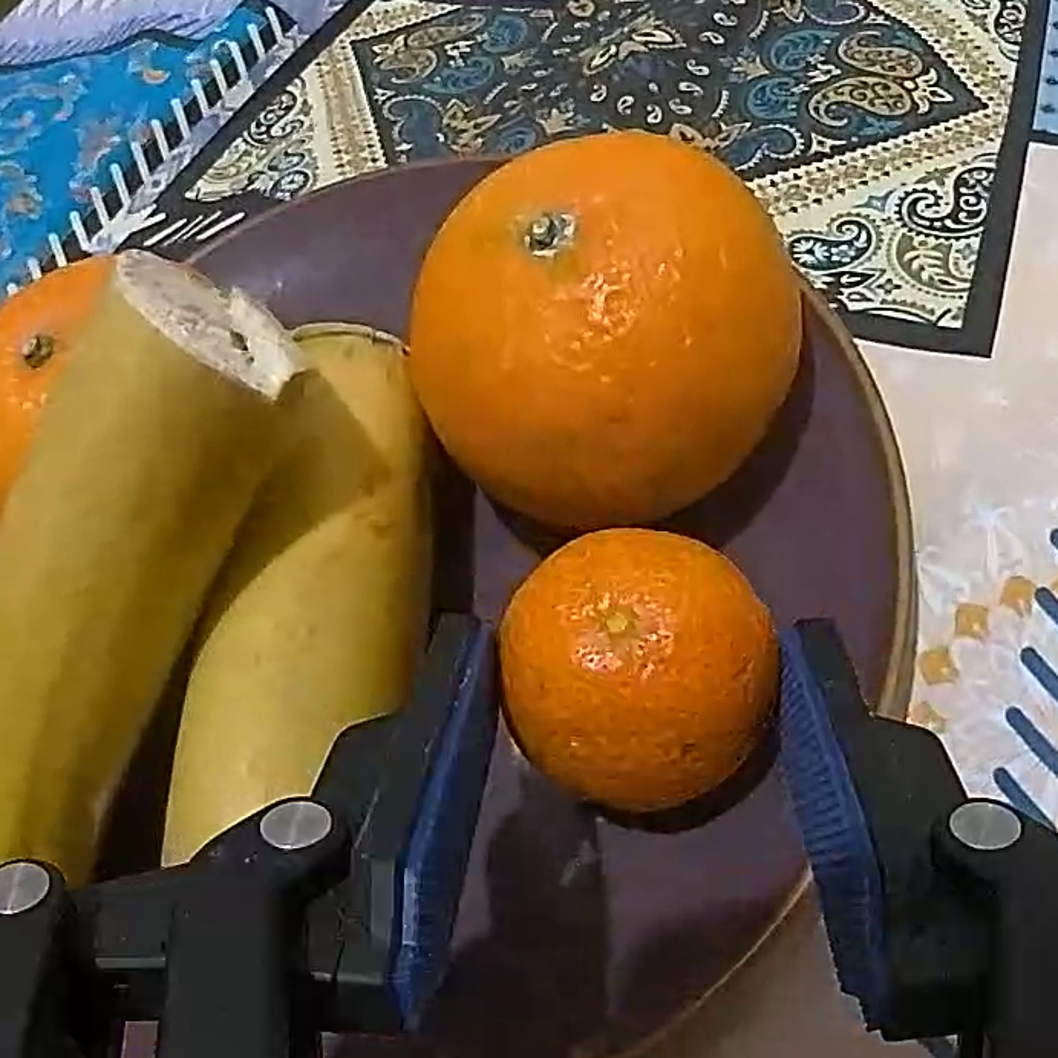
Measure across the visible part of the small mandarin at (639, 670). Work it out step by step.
True span: about 3.7 cm
Opposite edges: (639, 529), (639, 819)
Span in pixels = 819 - 529 = 290 px
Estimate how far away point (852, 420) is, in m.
0.145
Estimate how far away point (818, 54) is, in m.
0.252
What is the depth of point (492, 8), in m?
0.308
